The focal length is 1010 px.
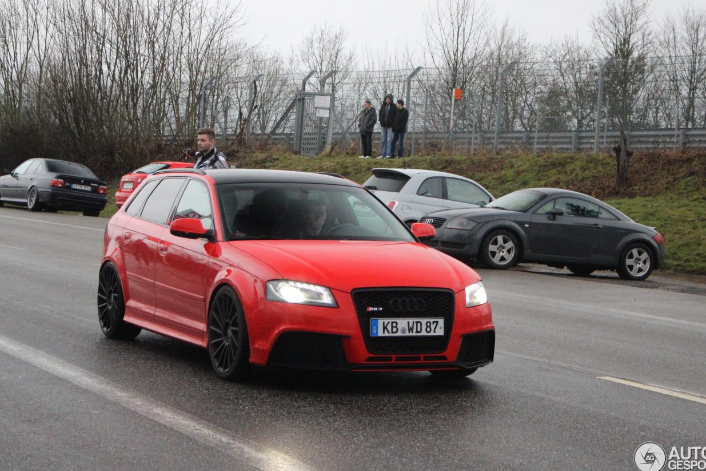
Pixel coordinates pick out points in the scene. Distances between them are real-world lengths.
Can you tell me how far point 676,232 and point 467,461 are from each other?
16764 mm

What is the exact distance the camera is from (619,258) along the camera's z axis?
676 inches

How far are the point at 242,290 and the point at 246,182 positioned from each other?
4.68 ft

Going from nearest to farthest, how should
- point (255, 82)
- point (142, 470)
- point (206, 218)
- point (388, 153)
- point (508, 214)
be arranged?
point (142, 470)
point (206, 218)
point (508, 214)
point (388, 153)
point (255, 82)

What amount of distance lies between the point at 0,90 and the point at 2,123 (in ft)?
15.4

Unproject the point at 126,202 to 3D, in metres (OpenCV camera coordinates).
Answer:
(-2.03, -0.30, 9.02)

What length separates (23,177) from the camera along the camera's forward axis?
102ft

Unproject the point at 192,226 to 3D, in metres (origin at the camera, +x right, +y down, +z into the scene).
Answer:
(-1.11, -0.06, 7.01)

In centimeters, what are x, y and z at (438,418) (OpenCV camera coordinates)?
(49, 105, 578)

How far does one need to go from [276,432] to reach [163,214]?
321 cm

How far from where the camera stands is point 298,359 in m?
6.18

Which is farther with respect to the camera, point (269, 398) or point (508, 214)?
point (508, 214)

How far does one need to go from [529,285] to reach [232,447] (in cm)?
1000

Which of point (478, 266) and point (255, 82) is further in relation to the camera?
point (255, 82)

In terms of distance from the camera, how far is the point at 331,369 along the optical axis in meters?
6.15

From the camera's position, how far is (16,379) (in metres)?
6.48

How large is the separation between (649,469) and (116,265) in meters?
4.94

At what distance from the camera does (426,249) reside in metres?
7.11

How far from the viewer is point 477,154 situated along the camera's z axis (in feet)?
100

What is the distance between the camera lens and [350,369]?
242 inches

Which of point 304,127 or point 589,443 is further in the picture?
point 304,127

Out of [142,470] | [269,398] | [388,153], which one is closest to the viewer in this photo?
[142,470]

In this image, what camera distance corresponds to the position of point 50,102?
4158 centimetres
